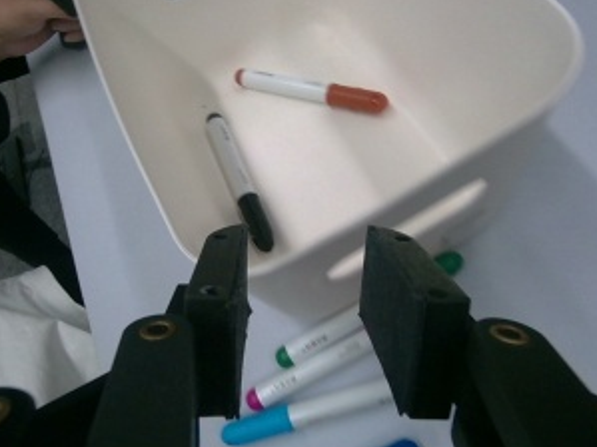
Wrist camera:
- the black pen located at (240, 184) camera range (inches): 12.6
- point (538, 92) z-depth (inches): 8.3
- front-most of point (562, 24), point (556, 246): point (562, 24)
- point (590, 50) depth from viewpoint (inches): 13.1
